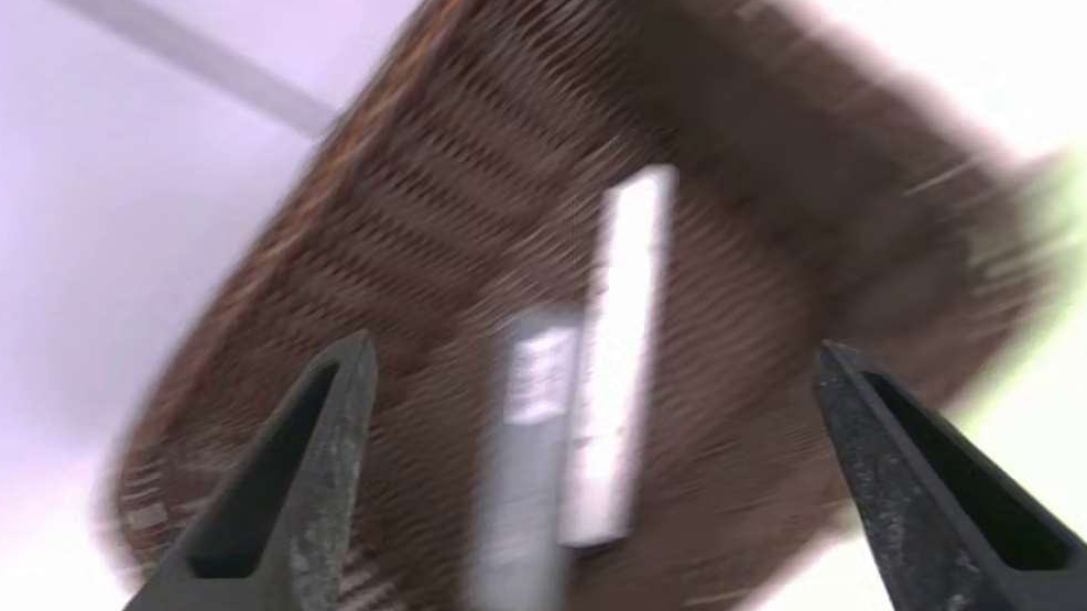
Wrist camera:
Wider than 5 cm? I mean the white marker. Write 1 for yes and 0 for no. 0
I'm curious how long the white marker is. ~15.5 cm
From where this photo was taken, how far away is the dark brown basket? ~28.2 cm
